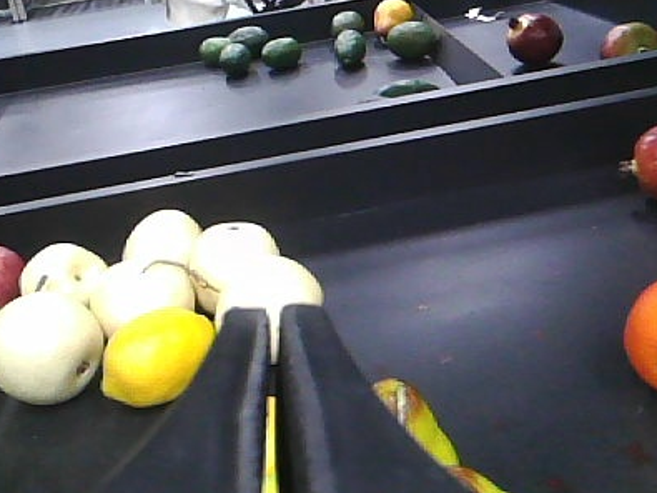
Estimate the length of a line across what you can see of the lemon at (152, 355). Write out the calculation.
Actual span ~ 7.8 cm
Endpoints: (128, 406), (177, 307)
Span in pixels = sqrt((177 - 128)**2 + (406 - 307)**2) = 110 px
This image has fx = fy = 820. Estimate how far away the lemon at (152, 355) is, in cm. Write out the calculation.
Depth = focal length * actual span / span in pixels = 820 * 7.8 / 110 = 58.1 cm
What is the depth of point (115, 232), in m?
0.859
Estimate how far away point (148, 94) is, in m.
1.459
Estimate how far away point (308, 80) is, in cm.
138.3
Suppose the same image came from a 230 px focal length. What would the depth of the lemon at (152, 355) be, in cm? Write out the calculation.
Depth = focal length * actual span / span in pixels = 230 * 7.8 / 110 = 16.3 cm
